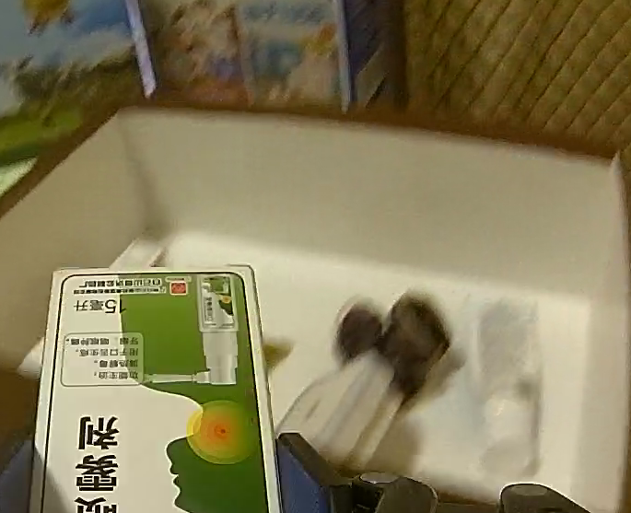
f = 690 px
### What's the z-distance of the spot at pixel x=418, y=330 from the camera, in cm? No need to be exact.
Approx. 37 centimeters.

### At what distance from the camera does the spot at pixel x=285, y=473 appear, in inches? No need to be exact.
Approx. 5 inches.

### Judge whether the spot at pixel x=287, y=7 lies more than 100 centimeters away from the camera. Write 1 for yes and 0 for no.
0

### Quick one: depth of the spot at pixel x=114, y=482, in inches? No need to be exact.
Approx. 5 inches.

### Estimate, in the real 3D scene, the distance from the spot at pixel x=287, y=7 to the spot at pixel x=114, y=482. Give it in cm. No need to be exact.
Approx. 53 centimeters.

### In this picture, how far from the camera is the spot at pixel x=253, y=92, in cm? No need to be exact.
Approx. 65 centimeters.

